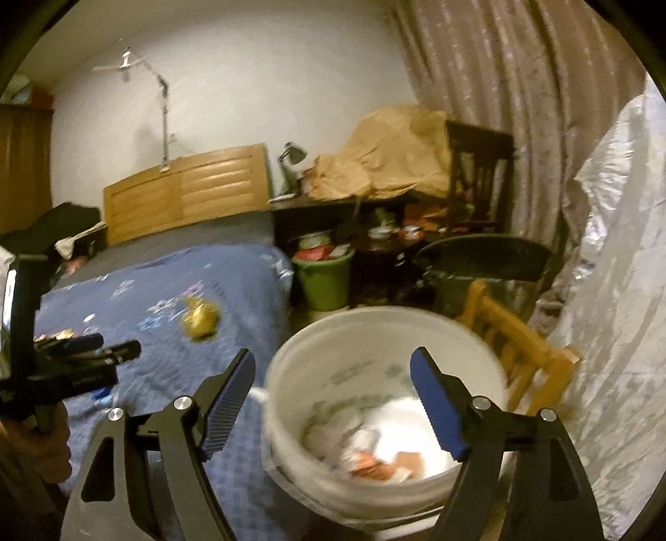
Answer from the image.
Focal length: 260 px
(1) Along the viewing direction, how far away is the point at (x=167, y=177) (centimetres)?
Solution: 158.5 cm
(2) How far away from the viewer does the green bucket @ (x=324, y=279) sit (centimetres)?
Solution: 135.1 cm
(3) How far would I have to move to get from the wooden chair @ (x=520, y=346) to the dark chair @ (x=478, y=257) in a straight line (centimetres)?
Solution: 40.1 cm
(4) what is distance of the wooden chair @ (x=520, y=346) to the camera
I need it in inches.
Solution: 11.9 in
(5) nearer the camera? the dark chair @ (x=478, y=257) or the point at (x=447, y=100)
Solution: the dark chair @ (x=478, y=257)
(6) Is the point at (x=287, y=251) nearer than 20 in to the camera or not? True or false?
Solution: false
